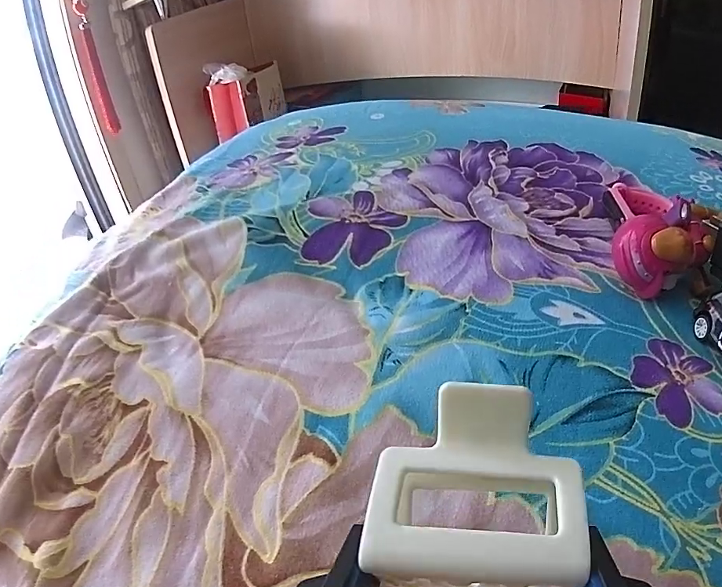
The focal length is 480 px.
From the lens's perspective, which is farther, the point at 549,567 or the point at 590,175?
the point at 590,175

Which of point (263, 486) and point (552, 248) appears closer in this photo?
point (263, 486)

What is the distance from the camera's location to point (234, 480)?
174mm

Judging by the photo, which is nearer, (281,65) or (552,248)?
(552,248)

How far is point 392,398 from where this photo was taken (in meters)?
0.19

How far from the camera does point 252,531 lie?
15.5cm

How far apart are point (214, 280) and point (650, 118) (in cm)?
125.9

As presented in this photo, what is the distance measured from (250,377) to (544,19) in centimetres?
139.6

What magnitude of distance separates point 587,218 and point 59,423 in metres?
0.33

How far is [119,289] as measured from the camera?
0.934 ft

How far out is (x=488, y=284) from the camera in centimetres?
23.5

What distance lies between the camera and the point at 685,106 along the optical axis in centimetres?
101.1

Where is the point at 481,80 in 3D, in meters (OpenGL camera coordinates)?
(0.367, 0.758, -1.527)

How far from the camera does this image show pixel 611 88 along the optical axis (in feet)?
4.03

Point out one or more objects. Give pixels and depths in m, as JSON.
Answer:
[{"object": "wooden headboard-like shelf", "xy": [428, 21], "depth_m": 1.318}, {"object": "cream plastic hair clip", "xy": [474, 514], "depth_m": 0.143}, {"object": "cloth", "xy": [162, 406], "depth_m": 0.211}]

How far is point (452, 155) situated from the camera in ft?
1.21

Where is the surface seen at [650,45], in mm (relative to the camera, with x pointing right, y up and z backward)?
(725, 756, -1048)

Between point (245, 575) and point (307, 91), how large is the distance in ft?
5.45
